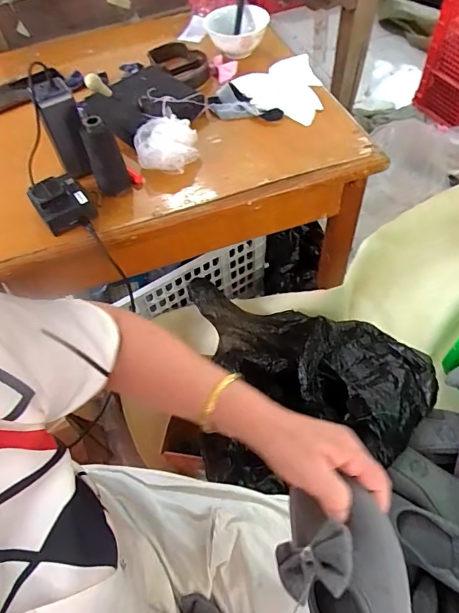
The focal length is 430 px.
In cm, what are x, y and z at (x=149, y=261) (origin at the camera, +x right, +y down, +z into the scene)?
(-13.0, -7.2, 69.1)

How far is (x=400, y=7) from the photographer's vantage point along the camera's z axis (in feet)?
6.218

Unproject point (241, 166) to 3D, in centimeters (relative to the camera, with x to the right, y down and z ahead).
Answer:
(1.9, -21.6, 66.0)

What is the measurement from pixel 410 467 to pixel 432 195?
2.829 feet

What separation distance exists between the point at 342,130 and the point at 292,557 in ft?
2.014

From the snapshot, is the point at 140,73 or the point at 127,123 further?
the point at 140,73

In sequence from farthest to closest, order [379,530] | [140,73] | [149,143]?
[140,73]
[149,143]
[379,530]

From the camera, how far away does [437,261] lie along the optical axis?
4.058ft

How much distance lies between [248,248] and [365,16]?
732mm

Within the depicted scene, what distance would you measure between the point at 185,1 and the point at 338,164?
62.5cm

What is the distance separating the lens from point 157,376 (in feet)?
1.345

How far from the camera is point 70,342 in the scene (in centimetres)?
34.5

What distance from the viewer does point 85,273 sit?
2.203ft

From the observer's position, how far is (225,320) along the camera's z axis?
37.63 inches

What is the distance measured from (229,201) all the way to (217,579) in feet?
1.590

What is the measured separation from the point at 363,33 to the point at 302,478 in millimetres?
1281

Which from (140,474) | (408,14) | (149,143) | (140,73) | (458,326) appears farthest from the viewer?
(408,14)

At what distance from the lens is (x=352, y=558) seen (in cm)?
33.5

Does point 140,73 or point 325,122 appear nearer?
point 325,122

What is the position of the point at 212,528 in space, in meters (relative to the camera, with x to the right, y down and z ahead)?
(-0.020, 0.254, 0.491)

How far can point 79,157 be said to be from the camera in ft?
2.096

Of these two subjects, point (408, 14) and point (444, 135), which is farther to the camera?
point (408, 14)

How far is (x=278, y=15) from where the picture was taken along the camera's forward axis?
1096mm
